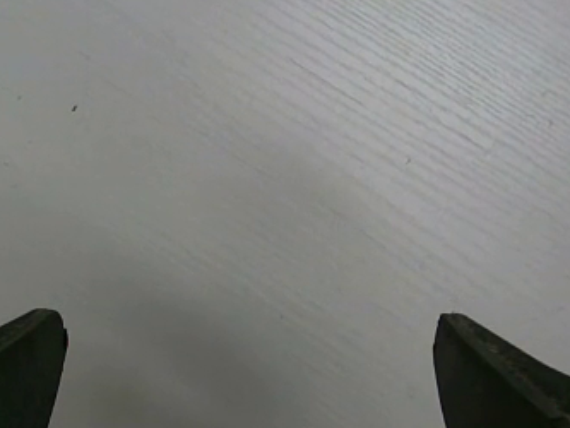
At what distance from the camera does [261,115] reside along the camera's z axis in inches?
10.30

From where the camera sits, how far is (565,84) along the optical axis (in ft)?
0.86

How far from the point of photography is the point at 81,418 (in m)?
0.27

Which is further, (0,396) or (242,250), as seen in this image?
(242,250)

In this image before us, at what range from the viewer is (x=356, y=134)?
262 millimetres

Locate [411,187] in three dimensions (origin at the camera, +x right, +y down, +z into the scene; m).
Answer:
(0.049, -0.010, 0.263)

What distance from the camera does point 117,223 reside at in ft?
0.86

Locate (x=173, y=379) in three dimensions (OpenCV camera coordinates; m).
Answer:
(-0.045, 0.067, 0.267)

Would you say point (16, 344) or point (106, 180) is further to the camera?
point (106, 180)

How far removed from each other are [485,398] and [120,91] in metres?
0.19

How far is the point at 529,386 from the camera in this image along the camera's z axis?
9.9cm

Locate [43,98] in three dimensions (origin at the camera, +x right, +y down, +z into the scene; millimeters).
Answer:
(-94, -45, 261)

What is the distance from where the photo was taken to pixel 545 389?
0.10 metres

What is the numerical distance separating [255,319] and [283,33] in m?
0.11

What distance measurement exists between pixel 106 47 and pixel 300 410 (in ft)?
0.53

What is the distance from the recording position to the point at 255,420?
0.27 meters

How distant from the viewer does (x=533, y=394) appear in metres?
0.10

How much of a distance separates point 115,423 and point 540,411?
215 mm

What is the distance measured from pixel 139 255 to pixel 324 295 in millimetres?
75

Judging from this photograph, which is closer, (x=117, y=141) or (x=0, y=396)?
(x=0, y=396)

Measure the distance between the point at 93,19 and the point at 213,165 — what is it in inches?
2.82
